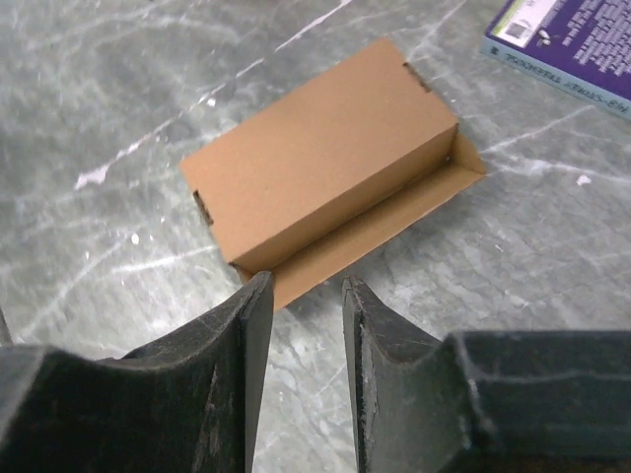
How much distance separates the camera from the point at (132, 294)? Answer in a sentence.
The range from the camera to the point at (132, 294) is 31.8 centimeters.
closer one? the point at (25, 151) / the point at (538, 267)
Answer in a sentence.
Comparing the point at (25, 151) with the point at (538, 267), the nearer to the camera is the point at (538, 267).
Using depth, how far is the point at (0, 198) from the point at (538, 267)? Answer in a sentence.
From the point at (0, 198) to the point at (538, 267) it is 47.7 centimeters.
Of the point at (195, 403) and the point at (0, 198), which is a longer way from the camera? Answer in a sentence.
Of the point at (195, 403) and the point at (0, 198), the more distant from the viewpoint is the point at (0, 198).
